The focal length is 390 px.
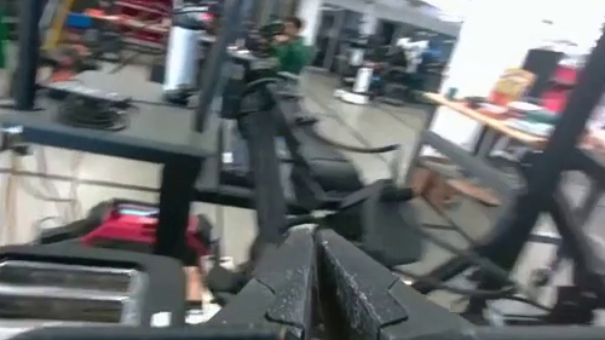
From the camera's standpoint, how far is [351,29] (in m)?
4.894

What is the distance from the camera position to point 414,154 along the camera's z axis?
3602 mm

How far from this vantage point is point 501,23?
372.4 centimetres

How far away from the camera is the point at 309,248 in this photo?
91 mm

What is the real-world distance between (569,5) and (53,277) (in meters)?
4.809

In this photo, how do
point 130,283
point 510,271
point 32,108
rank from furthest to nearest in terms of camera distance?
point 32,108 > point 510,271 > point 130,283

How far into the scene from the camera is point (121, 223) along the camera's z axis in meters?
1.515

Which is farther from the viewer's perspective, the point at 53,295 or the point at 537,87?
the point at 537,87

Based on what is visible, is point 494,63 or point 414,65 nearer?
point 494,63

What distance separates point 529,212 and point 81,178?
8.351 feet

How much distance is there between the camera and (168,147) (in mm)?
847

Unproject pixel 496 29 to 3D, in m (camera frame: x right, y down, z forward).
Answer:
(1.776, -1.290, 3.714)

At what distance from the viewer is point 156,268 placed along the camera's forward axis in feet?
1.389

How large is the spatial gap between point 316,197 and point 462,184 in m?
3.003

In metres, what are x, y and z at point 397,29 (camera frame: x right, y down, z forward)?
(1.148, -1.714, 4.883)

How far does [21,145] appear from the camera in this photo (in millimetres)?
799

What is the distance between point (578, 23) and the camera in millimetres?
3942

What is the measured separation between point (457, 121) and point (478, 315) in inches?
109.05

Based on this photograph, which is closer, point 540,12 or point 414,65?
point 540,12

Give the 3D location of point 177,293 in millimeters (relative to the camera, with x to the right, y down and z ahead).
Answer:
(-129, 127, 392)

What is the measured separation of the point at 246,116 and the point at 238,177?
0.323 meters

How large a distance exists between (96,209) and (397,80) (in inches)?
167.18

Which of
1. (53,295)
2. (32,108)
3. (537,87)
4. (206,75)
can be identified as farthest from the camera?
(537,87)
